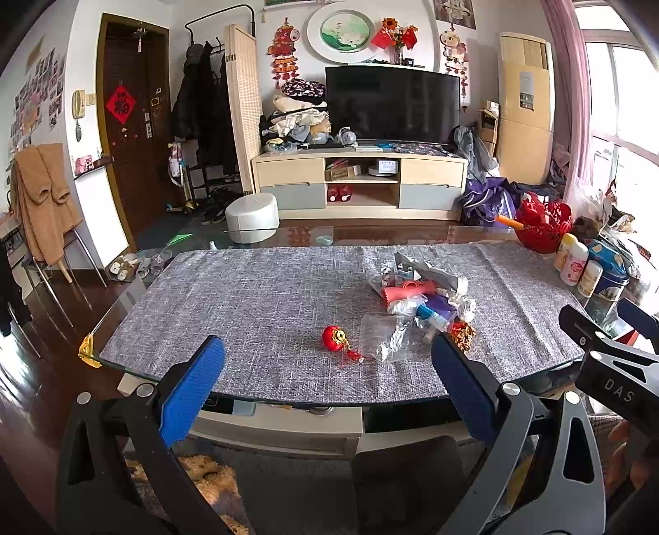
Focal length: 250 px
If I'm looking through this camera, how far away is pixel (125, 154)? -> 1.51 m
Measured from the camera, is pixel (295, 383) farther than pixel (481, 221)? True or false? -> False
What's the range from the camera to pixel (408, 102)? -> 1.62 m
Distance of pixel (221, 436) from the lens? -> 0.48 m
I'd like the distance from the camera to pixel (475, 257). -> 0.55 m
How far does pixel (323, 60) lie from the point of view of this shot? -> 1.57 m
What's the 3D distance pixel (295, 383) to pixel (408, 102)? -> 2.04 m
